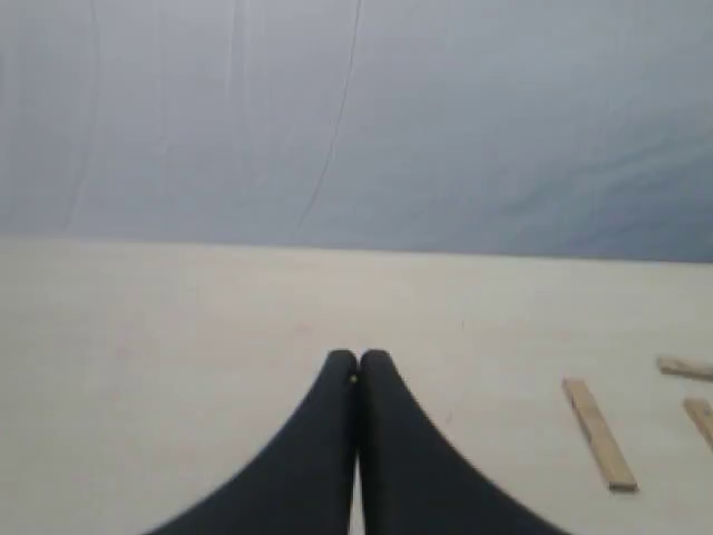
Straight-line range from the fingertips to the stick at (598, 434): thirty-eight centimetres.
